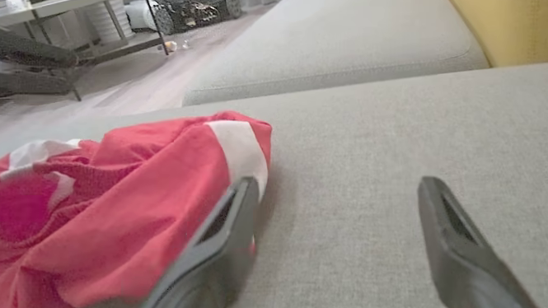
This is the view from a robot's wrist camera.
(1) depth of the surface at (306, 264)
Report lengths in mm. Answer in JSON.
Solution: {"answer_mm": 239}
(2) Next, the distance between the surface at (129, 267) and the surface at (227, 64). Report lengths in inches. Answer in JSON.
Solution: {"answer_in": 24.4}
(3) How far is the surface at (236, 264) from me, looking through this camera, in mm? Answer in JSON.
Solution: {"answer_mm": 91}
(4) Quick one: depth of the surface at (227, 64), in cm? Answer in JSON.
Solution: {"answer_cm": 79.5}
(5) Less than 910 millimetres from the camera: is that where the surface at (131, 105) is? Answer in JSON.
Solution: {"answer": false}
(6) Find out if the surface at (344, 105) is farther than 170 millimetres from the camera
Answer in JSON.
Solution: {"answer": true}
